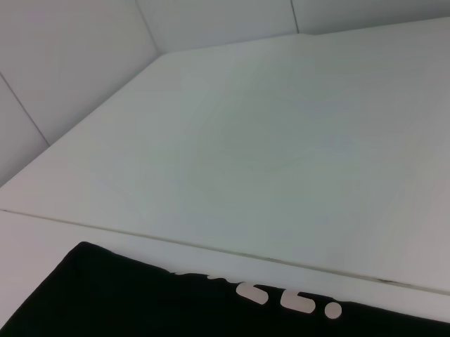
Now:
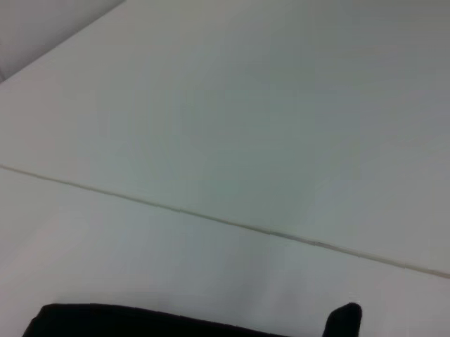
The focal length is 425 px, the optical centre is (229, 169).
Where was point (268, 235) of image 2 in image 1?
[235, 256]
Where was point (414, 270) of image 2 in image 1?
[339, 274]
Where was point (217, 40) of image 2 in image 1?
[215, 96]
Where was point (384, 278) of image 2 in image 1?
[315, 282]
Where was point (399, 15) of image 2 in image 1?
[365, 59]
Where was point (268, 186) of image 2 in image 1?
[240, 217]
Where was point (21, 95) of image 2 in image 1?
[60, 160]
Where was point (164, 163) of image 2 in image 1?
[164, 205]
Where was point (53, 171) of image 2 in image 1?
[81, 220]
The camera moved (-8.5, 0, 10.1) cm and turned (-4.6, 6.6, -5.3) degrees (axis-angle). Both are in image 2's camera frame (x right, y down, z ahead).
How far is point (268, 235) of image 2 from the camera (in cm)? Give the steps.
In image 1: (235, 256)
Lens distortion: small
Corrected for the turn = (235, 256) rotated by (4.6, -6.6, 5.3) degrees = (180, 219)
Disparity in x = 180 − 268 = -88 px
Pixels from centre = 180 − 229 = -49 px
Depth = (focal length × move right − pixels from centre × move ahead) ÷ disparity = (425 × (-8.5) − (-49) × 10.1) ÷ (-88) = (-3612.5 − (-494.9)) ÷ (-88) = -3117.6 ÷ (-88) = 35.4 cm
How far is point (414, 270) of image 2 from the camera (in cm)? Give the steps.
In image 1: (339, 274)
Lens distortion: small
Corrected for the turn = (339, 274) rotated by (4.6, -6.6, 5.3) degrees = (279, 244)
Disparity in x = 279 − 414 = -135 px
Pixels from centre = 279 − 229 = 50 px
Depth = (focal length × move right − pixels from centre × move ahead) ÷ disparity = (425 × (-8.5) − 50 × 10.1) ÷ (-135) = (-3612.5 − 505) ÷ (-135) = -4117.5 ÷ (-135) = 30.5 cm
